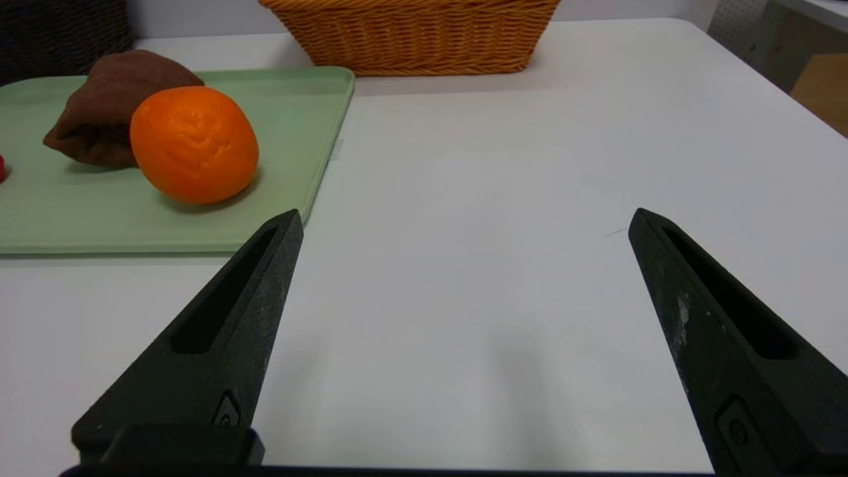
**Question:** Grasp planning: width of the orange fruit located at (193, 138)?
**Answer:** 71 millimetres

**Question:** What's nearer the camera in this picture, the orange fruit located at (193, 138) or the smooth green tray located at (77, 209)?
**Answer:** the orange fruit

